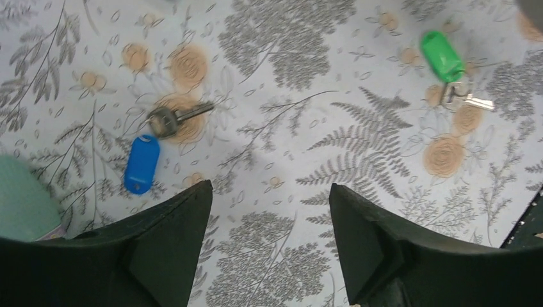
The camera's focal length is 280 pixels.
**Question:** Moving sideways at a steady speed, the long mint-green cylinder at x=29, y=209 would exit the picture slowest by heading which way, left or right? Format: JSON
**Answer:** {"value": "right"}

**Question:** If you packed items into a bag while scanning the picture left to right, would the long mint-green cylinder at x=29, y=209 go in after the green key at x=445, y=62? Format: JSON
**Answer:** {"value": "no"}

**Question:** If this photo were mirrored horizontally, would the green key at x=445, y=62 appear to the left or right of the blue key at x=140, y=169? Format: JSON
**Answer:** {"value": "left"}

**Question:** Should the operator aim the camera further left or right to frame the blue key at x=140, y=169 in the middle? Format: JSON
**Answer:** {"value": "left"}

